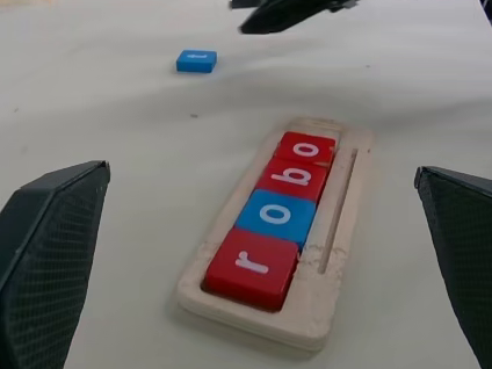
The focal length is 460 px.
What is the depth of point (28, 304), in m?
0.06
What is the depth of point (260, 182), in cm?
22.2
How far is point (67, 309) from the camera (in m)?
0.08
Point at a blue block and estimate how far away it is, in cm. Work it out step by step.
Pixel: (272, 214)
Opposite edges: (246, 204), (308, 226)
Span in the image = √((308 − 246)² + (226 − 204)²) = 66 px
Real span ≈ 2.9 cm
Distance = focal length × real span / span in the image = 460 × 2.9 / 66 = 20.2 cm
